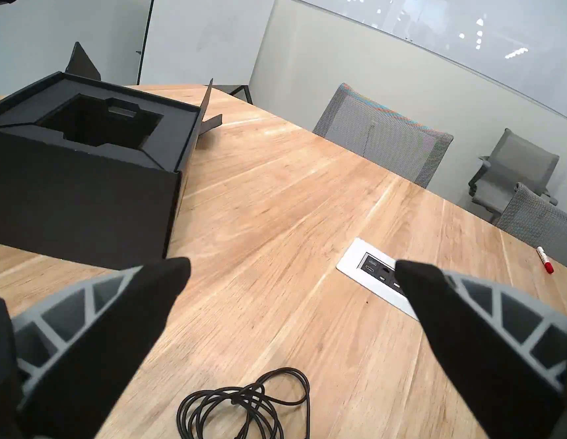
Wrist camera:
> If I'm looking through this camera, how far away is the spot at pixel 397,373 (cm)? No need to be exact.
Around 40 cm.
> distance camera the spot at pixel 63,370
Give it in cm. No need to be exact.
Estimated at 6 cm.
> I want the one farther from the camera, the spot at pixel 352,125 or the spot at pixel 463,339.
The spot at pixel 352,125, I'd say.
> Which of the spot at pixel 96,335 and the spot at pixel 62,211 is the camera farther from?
The spot at pixel 62,211 is farther.
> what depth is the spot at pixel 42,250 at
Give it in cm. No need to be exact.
About 36 cm.
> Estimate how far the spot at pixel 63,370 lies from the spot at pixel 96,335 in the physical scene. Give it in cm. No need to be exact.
roughly 1 cm
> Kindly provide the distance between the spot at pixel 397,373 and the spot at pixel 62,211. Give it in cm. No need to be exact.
I'd say 43 cm.
